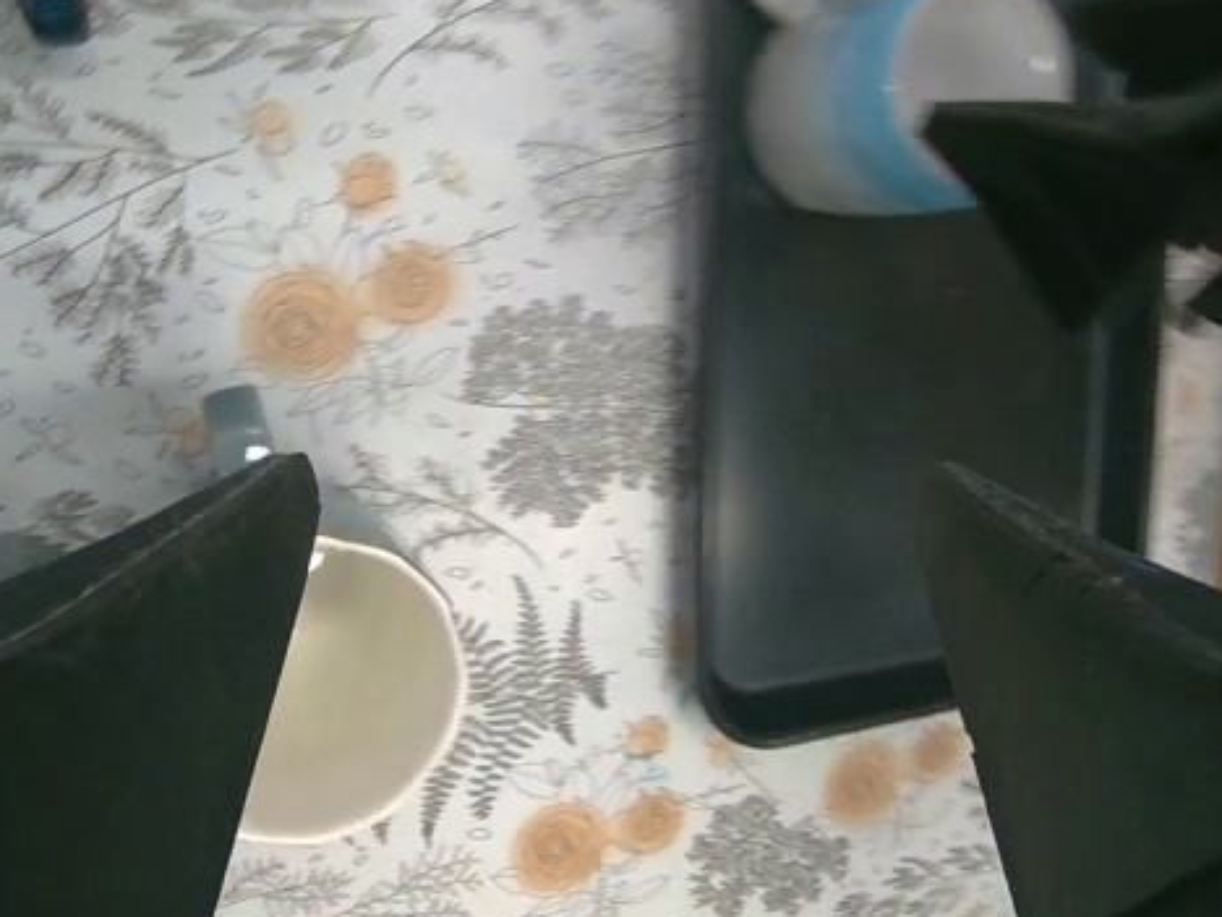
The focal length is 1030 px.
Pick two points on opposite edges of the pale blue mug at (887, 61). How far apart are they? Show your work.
Actual size ≈ 11.4 cm
Edge pixels: (755, 61), (1071, 61)
Apparent size = 1071 - 755 = 316 px
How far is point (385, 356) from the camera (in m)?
0.370
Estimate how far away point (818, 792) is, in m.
0.464
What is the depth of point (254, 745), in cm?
12.8
